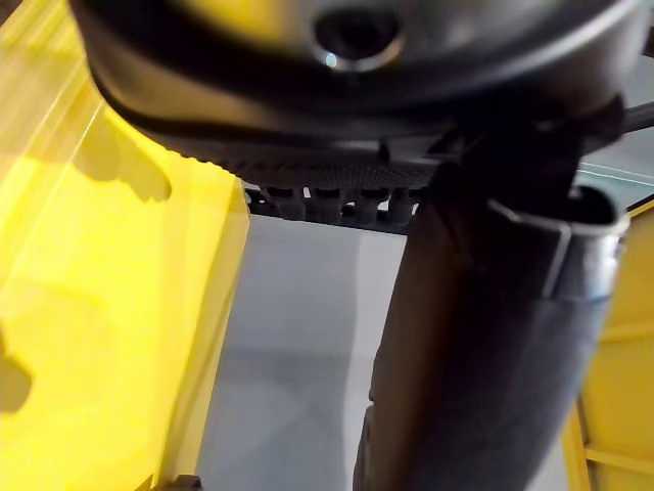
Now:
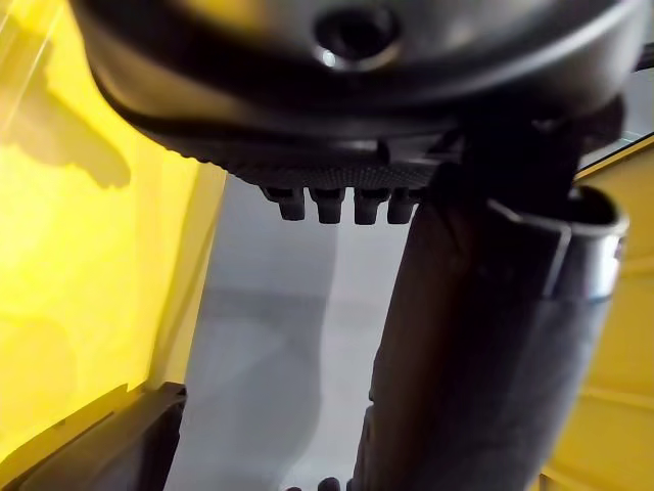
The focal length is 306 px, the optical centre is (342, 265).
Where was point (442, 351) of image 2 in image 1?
on the gripper
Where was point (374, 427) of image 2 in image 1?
on the gripper
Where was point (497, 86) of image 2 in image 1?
on the gripper
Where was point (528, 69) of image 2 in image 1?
on the gripper
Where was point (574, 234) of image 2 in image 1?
on the gripper
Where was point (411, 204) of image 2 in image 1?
on the gripper
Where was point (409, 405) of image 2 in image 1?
on the gripper
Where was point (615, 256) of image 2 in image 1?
on the gripper
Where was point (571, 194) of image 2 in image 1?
on the gripper
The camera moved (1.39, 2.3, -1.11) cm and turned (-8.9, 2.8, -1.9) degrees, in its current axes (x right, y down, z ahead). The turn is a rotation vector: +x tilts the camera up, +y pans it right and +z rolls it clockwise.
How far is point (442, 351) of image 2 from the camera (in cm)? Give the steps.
Match in image 1: it moves with the camera, so can't triangulate
Depth ≈ 5.6 cm
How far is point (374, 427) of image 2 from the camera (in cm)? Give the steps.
Match in image 1: it moves with the camera, so can't triangulate
Depth ≈ 7.7 cm
